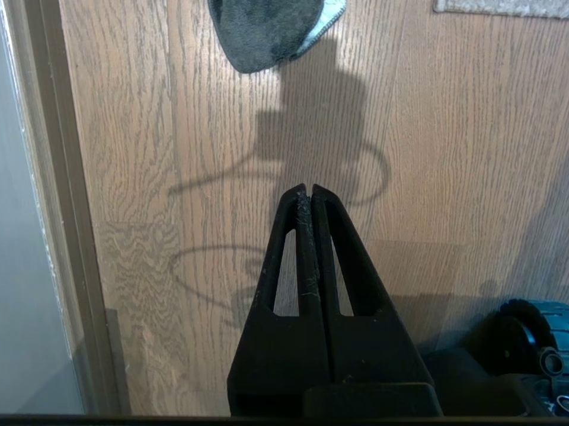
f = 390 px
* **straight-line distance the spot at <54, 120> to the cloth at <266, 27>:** 9.8 inches.
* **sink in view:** No.
